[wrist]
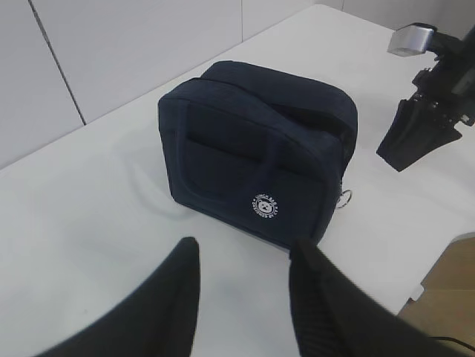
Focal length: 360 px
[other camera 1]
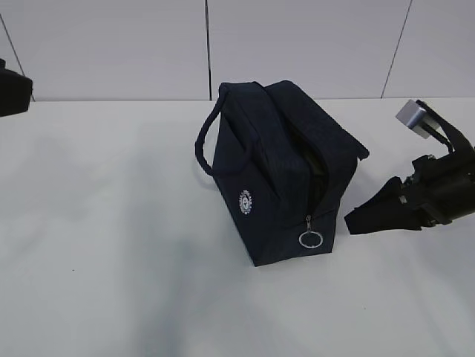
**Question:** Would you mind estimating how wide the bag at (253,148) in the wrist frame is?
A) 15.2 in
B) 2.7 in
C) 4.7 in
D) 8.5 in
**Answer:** D

